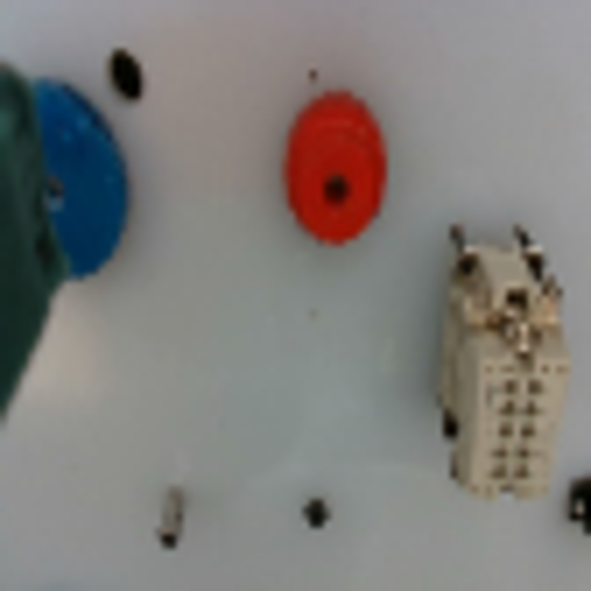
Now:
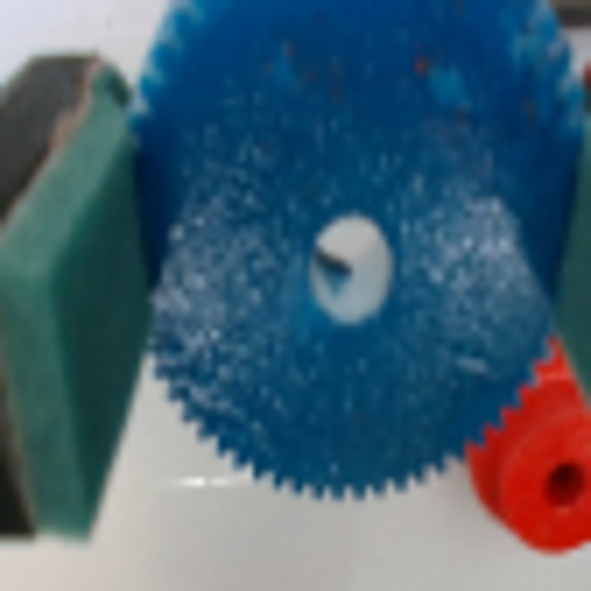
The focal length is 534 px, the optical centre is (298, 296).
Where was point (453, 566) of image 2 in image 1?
out of view
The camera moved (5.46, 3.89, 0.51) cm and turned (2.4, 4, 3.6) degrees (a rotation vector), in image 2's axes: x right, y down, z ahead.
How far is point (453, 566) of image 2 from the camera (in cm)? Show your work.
Match in image 1: out of view, so can't triangulate
Estimated depth ≈ 34.6 cm
